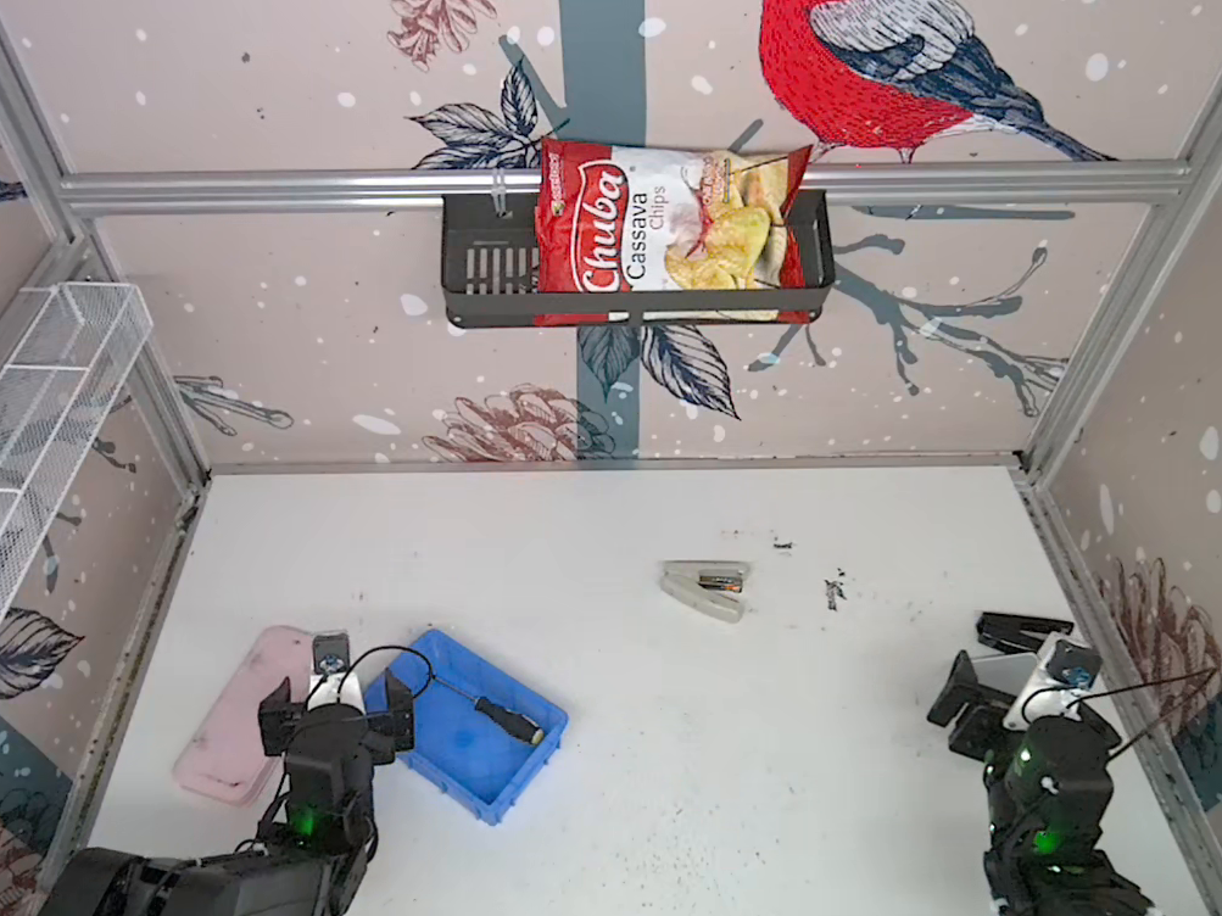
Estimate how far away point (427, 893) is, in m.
0.866
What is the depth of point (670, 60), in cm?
88.1
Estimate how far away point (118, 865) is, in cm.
48.6
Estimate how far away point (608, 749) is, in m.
0.963
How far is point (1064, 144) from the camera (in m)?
0.941
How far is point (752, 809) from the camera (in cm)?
91.3
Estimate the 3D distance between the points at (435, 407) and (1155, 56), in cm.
88.4
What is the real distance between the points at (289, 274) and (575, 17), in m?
0.440
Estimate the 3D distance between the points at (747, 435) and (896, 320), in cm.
24.3
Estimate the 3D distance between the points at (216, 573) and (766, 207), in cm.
79.6
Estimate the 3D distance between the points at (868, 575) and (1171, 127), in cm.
56.6
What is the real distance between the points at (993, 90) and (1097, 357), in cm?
39.3
